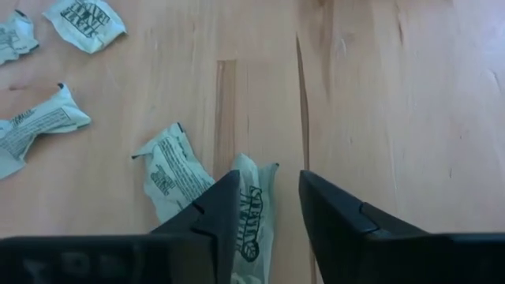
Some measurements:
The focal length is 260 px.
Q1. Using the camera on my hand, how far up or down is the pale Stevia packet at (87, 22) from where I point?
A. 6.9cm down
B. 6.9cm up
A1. B

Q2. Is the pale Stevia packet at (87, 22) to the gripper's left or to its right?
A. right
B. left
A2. B

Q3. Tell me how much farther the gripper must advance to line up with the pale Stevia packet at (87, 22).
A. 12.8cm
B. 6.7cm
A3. B

